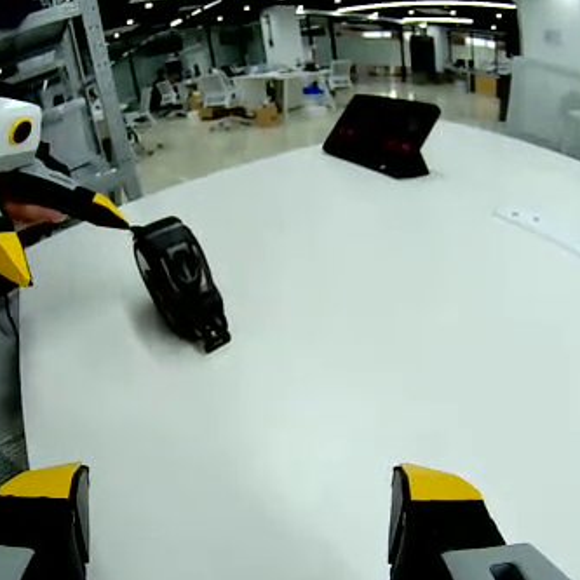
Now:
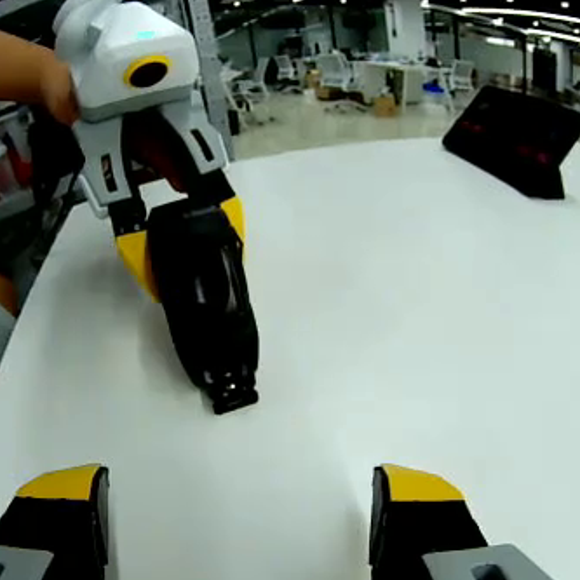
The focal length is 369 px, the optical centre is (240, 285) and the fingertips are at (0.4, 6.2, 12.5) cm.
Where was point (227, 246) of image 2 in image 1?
[194, 245]
